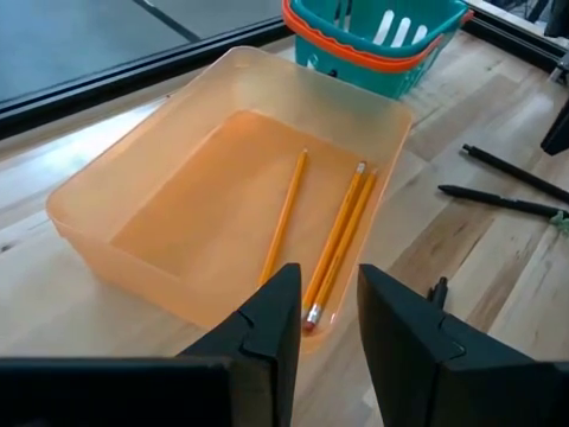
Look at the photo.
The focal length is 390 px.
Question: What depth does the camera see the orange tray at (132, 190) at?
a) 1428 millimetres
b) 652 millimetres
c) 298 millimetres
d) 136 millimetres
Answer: c)

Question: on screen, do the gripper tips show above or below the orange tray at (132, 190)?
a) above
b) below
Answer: b)

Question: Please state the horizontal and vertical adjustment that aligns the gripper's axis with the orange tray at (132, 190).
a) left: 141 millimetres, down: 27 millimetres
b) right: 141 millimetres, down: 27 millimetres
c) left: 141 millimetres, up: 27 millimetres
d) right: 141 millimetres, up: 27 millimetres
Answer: a)

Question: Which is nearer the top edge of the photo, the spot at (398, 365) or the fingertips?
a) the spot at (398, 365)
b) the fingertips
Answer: b)

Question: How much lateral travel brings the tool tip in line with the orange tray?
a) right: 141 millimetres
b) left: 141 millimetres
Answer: b)

